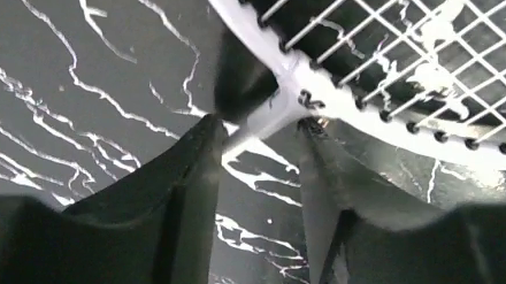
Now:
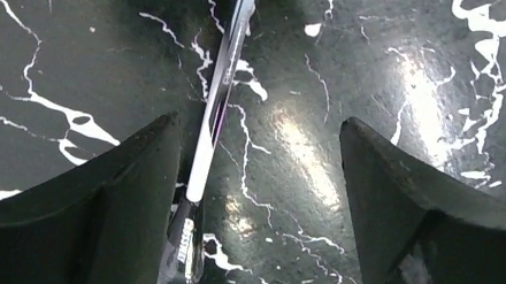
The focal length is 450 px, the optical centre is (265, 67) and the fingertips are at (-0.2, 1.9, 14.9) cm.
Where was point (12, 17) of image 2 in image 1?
[169, 29]
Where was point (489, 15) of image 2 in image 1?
out of view
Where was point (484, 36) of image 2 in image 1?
out of view
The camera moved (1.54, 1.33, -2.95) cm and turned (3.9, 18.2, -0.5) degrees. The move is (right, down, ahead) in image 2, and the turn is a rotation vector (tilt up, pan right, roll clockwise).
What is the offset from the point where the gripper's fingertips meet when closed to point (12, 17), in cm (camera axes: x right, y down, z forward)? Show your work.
In image 1: (169, 29)
Lens distortion: small
Without the rotation = (169, 29) rotated by (-3.9, -18.2, 0.5) degrees = (4, 55)
Shift in y = 55 - 17 = 38 px
Pixels from centre = 55 - 67 = -12 px
Depth = (focal length · move down - pixels from centre · move ahead) / shift = (450 · 1.33 - (-12) · (-2.95)) / 38 = (598.5 - 35.4) / 38 = 563.1 / 38 = 14.8 cm
Right of the camera = (x - centre x) · depth / focal length = (12 - 265) · 14.8 / 450 = -8.3 cm
Down from the camera = (y - centre y) · depth / focal length = (17 - 67) · 14.8 / 450 = -1.6 cm
From the fingertips = (right, down, depth) - fingertips = (-8.3, -1.6, 14.8) - (-0.2, 1.9, 14.9) = (-8.1, -3.5, -0.1) cm
Between the fingers? no
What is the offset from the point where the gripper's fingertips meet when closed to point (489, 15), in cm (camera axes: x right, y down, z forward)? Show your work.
In image 1: out of view, so can't triangulate
Depth by eye ≈ 16.4 cm
Right of the camera = (x - centre x) · depth / focal length = (489 - 265) · 16.4 / 450 = 8.2 cm
Down from the camera = (y - centre y) · depth / focal length = (15 - 67) · 16.4 / 450 = -1.9 cm
From the fingertips = (right, down, depth) - fingertips = (8.2, -1.9, 16.4) - (-0.2, 1.9, 14.9) = (8.4, -3.8, 1.5) cm
Between the fingers? no
